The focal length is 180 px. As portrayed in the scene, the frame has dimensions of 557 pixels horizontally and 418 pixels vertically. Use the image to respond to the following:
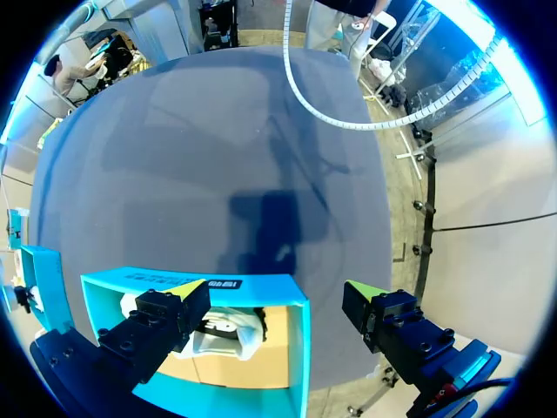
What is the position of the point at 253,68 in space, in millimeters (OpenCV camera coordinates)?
(-64, -396, 385)

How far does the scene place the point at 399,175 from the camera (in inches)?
48.56

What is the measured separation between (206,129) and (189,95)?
0.139 m

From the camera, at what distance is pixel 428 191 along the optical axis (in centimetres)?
124.5

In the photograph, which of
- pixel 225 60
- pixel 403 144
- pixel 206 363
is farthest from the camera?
pixel 403 144

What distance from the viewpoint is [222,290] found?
0.711ft

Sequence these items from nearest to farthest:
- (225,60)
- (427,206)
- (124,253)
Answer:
(124,253)
(225,60)
(427,206)

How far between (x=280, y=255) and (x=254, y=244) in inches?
2.04

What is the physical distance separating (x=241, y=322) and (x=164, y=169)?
33.3 cm

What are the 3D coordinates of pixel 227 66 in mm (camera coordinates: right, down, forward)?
(-139, -412, 382)

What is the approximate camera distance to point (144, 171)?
32.9 centimetres

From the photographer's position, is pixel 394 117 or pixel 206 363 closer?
pixel 206 363

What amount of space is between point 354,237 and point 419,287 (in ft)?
4.635

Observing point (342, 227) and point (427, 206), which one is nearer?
point (342, 227)

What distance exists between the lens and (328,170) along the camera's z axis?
35.9cm

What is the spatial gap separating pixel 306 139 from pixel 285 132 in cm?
4.8

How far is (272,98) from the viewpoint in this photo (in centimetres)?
37.3

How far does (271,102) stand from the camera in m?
0.371

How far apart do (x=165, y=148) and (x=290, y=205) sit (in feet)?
0.996

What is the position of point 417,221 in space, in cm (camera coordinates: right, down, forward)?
(115.9, 6.8, 119.9)

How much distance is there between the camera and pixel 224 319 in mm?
241

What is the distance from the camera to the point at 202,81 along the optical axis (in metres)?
0.370

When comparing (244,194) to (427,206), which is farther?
(427,206)
